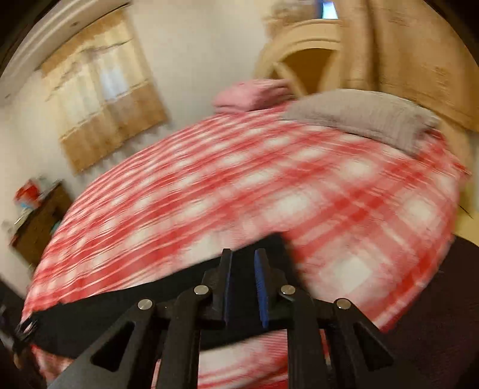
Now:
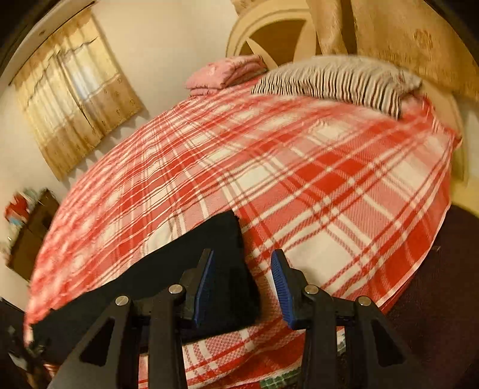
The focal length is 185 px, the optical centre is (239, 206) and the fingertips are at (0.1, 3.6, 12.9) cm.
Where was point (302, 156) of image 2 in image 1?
[332, 188]
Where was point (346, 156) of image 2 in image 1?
[369, 192]
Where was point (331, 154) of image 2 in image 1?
[358, 189]
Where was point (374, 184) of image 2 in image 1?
[391, 217]
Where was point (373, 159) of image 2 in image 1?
[392, 195]
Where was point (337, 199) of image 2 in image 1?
[362, 227]
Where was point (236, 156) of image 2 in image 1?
[271, 181]
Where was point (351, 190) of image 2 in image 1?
[373, 220]
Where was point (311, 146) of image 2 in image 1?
[341, 180]
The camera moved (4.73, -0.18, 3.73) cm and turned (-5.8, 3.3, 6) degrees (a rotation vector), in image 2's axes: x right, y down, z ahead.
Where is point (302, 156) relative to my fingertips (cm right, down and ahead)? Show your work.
In image 1: (332, 188)
Lens distortion: too large to triangulate
Depth by eye ≈ 25.4 cm
Right of the camera ≈ 9.2 cm
Down from the camera ≈ -7.4 cm
Offset = (right, down, depth) − fingertips = (9.2, -7.4, 25.4) − (0.1, 3.6, 12.9) = (9.1, -11.0, 12.5) cm
Between the fingers? no
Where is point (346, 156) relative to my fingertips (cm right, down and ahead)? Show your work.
In image 1: (369, 192)
Lens distortion: too large to triangulate
Depth by eye ≈ 21.1 cm
Right of the camera ≈ 14.2 cm
Down from the camera ≈ -6.6 cm
Offset = (right, down, depth) − fingertips = (14.2, -6.6, 21.1) − (0.1, 3.6, 12.9) = (14.1, -10.2, 8.2) cm
Between the fingers? no
